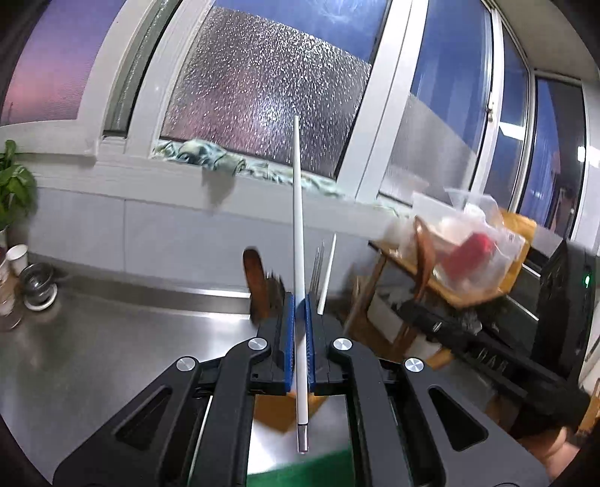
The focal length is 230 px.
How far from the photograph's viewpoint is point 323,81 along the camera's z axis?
13.55 inches

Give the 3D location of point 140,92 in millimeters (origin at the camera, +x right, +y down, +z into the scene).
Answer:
(-231, -216, 220)

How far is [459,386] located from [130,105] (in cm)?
80.2

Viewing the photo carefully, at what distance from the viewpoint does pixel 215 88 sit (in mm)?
292

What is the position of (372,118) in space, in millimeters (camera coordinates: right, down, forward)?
(145, -249, 404)

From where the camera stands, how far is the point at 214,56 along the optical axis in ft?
0.866

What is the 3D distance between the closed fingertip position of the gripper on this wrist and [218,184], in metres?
0.258

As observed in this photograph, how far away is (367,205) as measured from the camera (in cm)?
44.2

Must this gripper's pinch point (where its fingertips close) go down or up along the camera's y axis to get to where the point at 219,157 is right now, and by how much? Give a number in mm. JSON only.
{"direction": "up", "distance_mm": 155}

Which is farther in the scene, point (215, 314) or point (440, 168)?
point (440, 168)

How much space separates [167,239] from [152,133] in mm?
168

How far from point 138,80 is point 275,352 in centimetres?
38.2

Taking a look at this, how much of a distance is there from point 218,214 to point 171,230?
81 mm

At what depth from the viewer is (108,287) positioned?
29.3 centimetres

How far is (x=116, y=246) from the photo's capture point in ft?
0.963

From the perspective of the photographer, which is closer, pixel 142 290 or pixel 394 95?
pixel 142 290

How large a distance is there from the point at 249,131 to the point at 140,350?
386mm

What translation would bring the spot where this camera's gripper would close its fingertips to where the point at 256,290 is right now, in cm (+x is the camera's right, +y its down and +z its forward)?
(-4.0, 1.1, 7.9)

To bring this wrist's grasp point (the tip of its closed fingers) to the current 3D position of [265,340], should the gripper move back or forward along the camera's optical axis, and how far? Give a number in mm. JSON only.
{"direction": "back", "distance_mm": 51}

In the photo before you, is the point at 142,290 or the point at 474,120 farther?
the point at 474,120

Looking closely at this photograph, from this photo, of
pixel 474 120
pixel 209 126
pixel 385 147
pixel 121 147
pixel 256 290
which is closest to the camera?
pixel 256 290

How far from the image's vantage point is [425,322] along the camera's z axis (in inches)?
5.62

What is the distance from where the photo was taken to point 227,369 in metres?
0.062

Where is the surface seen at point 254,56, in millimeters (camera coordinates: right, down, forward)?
(-76, -310, 287)

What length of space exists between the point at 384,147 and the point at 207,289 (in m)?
0.452

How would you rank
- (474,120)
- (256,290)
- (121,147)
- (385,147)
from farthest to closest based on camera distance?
(474,120), (385,147), (121,147), (256,290)

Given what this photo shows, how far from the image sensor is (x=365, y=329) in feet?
1.545
